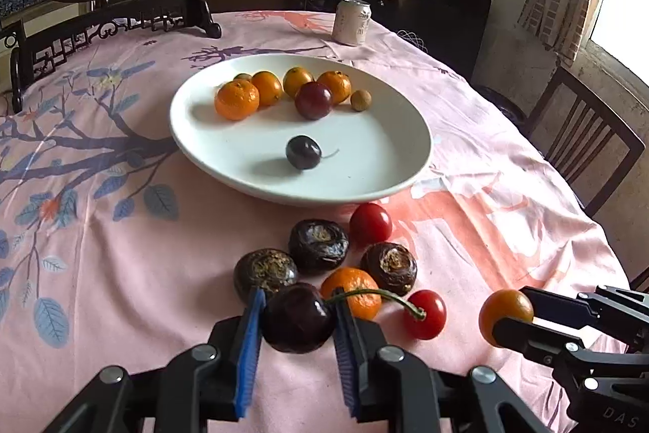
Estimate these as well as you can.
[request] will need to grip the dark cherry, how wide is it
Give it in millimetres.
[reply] 27 mm
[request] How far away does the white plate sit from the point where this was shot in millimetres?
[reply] 266 mm
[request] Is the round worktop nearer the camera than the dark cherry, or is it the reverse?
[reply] the dark cherry
